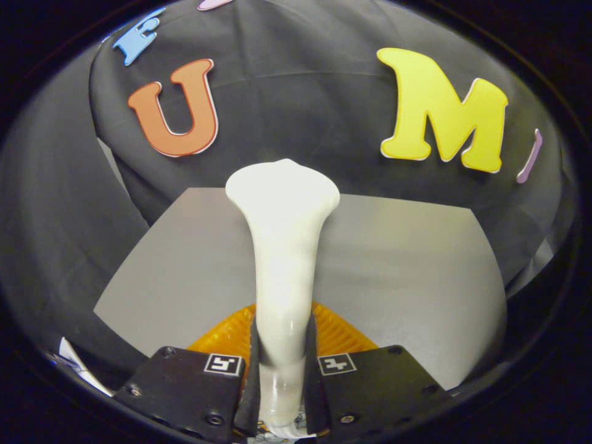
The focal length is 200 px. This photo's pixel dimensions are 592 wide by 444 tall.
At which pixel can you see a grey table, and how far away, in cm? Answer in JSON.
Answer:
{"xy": [410, 272], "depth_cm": 16.8}

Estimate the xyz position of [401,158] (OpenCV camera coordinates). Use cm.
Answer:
(23.3, -15.9, 37.2)

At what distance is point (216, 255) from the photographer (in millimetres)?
198

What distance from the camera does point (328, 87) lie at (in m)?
0.304

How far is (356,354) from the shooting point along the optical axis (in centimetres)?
6.5

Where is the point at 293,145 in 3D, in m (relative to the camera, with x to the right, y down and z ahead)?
(-0.003, -0.199, 0.418)

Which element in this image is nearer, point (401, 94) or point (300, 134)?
point (401, 94)

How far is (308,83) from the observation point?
0.305 metres

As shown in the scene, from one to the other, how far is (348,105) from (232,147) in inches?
11.53

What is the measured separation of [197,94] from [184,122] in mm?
96

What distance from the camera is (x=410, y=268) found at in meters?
0.171

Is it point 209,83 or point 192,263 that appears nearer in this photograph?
point 192,263

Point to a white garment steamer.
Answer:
(282, 247)

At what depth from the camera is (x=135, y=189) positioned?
53.0cm

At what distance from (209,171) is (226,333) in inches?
20.21

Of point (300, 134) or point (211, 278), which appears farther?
point (300, 134)

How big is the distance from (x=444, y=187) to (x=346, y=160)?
269 millimetres

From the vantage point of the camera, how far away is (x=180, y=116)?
0.373m

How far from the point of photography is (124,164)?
0.451 metres
